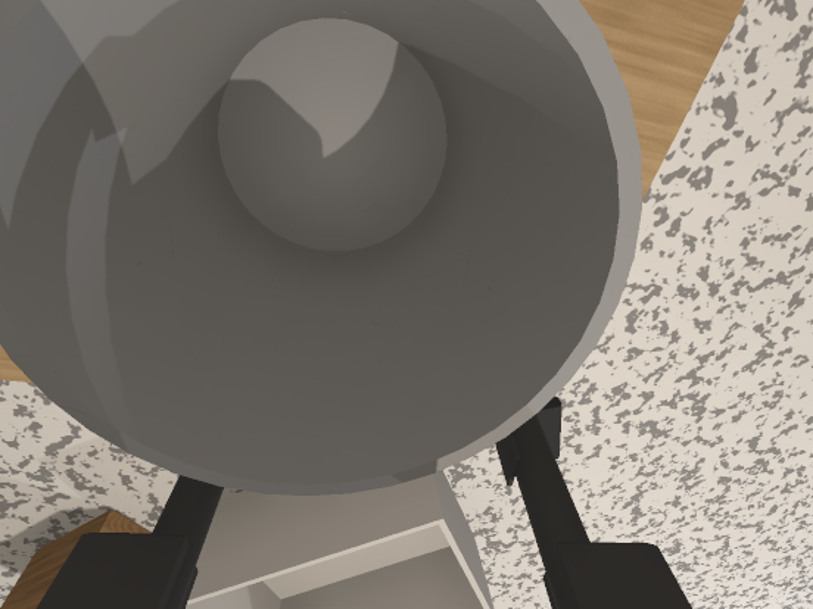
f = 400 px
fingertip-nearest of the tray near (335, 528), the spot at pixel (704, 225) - the tray near (335, 528)
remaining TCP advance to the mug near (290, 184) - 0.044 m
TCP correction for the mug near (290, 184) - left: 0.031 m and up: 0.052 m
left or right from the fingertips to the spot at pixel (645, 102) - right
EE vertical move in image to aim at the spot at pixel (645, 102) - up
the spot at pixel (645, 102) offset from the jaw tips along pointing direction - 0.061 m
